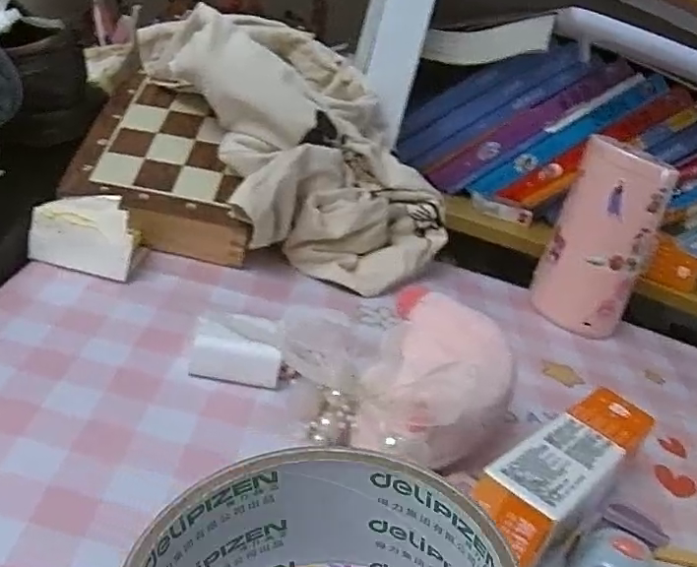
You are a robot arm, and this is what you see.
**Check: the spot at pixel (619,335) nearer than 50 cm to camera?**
No

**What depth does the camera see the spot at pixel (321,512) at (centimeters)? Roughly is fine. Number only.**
16

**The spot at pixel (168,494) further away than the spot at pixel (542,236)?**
No

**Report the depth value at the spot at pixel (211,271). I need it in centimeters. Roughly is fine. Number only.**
54

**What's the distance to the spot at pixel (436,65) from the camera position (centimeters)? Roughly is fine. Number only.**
71

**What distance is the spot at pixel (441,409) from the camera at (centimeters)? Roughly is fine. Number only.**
35

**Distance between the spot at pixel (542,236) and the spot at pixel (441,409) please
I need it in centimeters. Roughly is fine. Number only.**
40

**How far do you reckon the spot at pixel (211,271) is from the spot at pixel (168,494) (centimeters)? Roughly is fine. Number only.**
24

